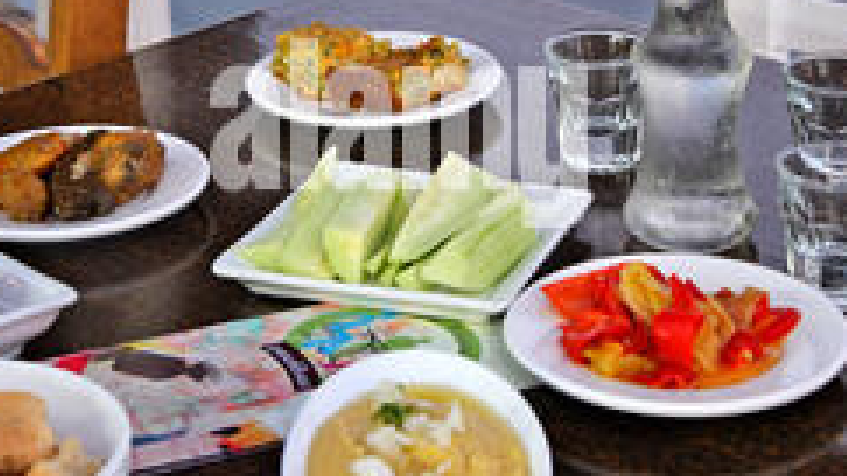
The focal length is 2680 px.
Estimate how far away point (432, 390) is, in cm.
110.1
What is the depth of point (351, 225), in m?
1.217
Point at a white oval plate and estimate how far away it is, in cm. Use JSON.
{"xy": [726, 400], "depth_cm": 108.5}
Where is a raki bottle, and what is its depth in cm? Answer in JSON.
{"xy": [691, 89], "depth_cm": 124.1}
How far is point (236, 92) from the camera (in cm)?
148.6
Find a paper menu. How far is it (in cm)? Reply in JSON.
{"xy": [257, 376], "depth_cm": 113.5}
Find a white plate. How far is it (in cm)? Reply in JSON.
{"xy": [400, 299], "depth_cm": 119.3}
